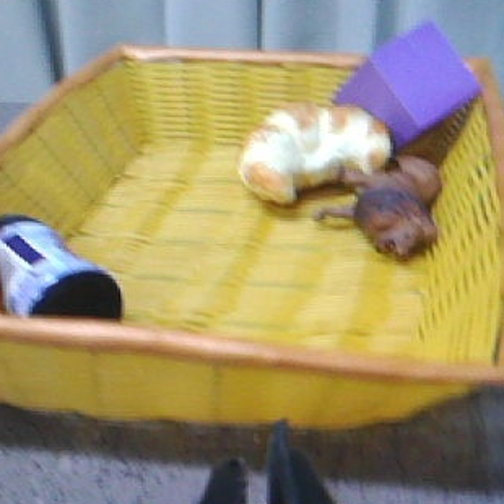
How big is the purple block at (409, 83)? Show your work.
True span: about 6.7 cm
Edge pixels: (370, 111), (455, 52)
Span in pixels = sqrt((455 - 370)^2 + (111 - 52)^2) = 103 px
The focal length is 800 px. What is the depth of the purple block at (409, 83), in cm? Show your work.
Distance from the camera = focal length * true span / span in pixels = 800 * 6.7 / 103 = 52.0 cm
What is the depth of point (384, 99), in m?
0.507
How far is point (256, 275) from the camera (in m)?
0.442
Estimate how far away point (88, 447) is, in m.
0.324
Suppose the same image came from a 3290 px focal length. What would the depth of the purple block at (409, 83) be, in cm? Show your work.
Distance from the camera = focal length * true span / span in pixels = 3290 * 6.7 / 103 = 214.0 cm
